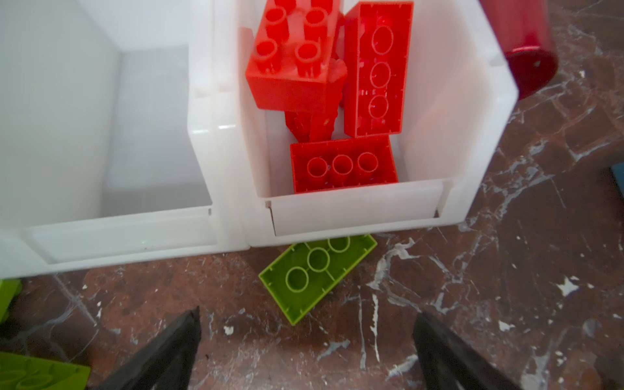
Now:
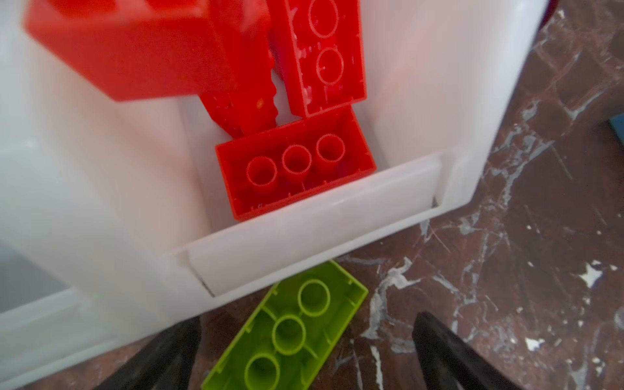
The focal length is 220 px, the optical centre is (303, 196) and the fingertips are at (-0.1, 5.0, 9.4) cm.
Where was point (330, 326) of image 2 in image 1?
[347, 262]
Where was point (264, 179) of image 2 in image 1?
[317, 173]
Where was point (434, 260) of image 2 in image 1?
[433, 245]
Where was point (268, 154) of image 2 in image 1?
[324, 157]
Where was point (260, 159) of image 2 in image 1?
[317, 159]
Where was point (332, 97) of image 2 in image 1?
[375, 127]
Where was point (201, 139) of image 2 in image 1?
[277, 135]
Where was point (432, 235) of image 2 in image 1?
[434, 227]
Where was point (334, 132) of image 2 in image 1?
[372, 151]
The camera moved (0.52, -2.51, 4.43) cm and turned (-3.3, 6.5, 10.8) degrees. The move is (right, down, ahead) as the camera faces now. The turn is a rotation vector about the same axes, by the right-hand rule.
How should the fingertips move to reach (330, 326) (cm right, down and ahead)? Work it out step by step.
In image 1: (347, 262)
Lens distortion: small
Without the rotation = (347, 262) rotated by (3.3, -6.5, -10.8) degrees = (331, 241)
Shift in y = 241 - 326 = -85 px
Pixels from centre = 241 - 196 = 45 px
Depth = (focal length * move down - pixels from centre * move ahead) / shift = (220 * (-2.51) - 45 * 4.43) / (-85) = (-552.2 - 199.35) / (-85) = -751.55 / (-85) = 8.8 cm
Right of the camera: about 1.1 cm
Down from the camera: about 4.9 cm
Offset = (right, down, depth) - fingertips = (1.1, 4.9, 8.8) - (-0.1, 5.0, 9.4) = (1.2, -0.1, -0.6) cm
Between the fingers? yes
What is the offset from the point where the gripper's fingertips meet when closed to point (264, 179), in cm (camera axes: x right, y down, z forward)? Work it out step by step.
In image 1: (317, 173)
Lens distortion: small, but non-square pixels can throw off triangulation
Depth by eye: about 10.0 cm
Right of the camera = (x - centre x) * depth / focal length = (264 - 303) * 10.0 / 220 = -1.8 cm
Down from the camera = (y - centre y) * depth / focal length = (179 - 196) * 10.0 / 220 = -0.8 cm
Offset = (right, down, depth) - fingertips = (-1.8, -0.8, 10.0) - (-0.1, 5.0, 9.4) = (-1.7, -5.8, 0.6) cm
Between the fingers? no
